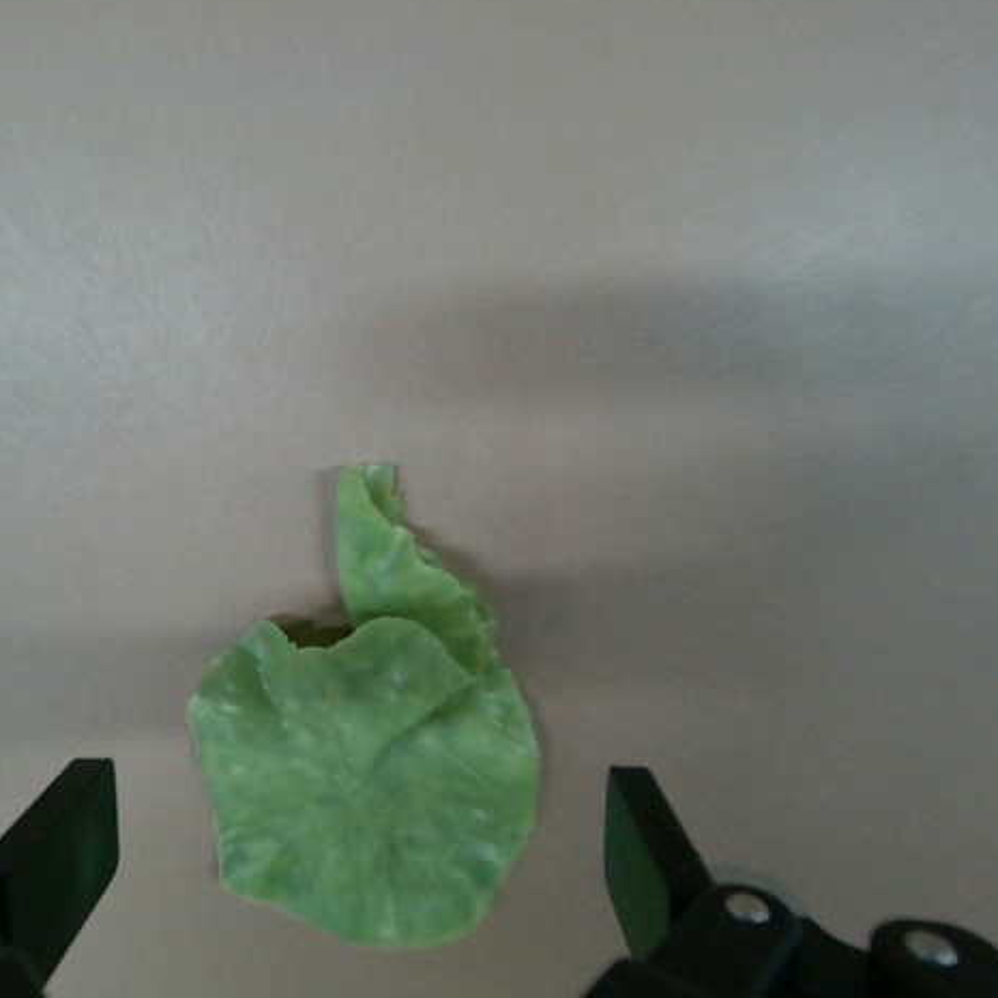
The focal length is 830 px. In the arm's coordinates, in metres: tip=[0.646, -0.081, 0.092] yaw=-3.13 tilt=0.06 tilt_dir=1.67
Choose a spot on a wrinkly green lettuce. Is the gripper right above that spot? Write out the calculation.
Wrinkly green lettuce: at (372, 762)
Spot straight below the gripper: (378, 653)
Gap right in the image ≈ -0.003 m
Gap up in the image ≈ -0.040 m
Image right, in the arm's axes = (cos(yaw), sin(yaw)) = (cos(-3.13), sin(-3.13)) = (-1.000, -0.012)
Image up, in the arm's axes = (-sin(yaw), cos(yaw)) = (0.012, -1.000)
Move = gap right × image right + gap up × image up = -0.003 × (-1.000, -0.012) + (-0.040) × (0.012, -1.000) = (0.003, 0.040) m
Target = tip + move = (0.646, -0.081) + (0.003, 0.040) = (0.649, -0.041) m
Distance to move = √(0.003² + 0.040²) = 0.040 m
Lined up (within 0.02 m)? 0.040 ≥ 0.02, so no
